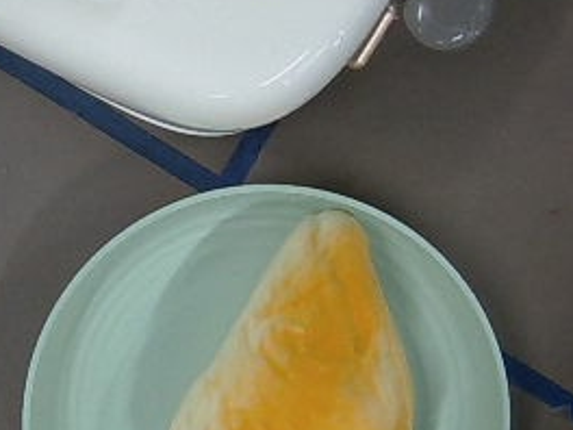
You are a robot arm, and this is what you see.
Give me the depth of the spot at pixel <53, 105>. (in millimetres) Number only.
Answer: 410
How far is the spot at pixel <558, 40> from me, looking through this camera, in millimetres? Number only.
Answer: 427
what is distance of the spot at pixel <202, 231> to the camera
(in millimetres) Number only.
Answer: 414
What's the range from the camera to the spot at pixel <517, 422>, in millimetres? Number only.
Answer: 442
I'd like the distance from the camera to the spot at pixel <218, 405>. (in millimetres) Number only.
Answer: 390
